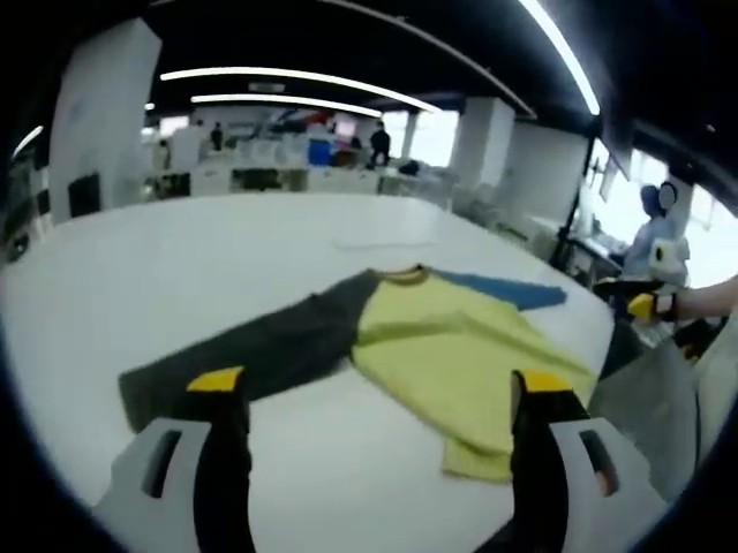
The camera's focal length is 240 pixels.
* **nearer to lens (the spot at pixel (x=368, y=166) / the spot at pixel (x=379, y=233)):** the spot at pixel (x=379, y=233)
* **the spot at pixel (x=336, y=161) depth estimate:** 2.40 m
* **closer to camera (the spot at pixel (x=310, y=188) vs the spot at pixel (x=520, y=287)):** the spot at pixel (x=520, y=287)
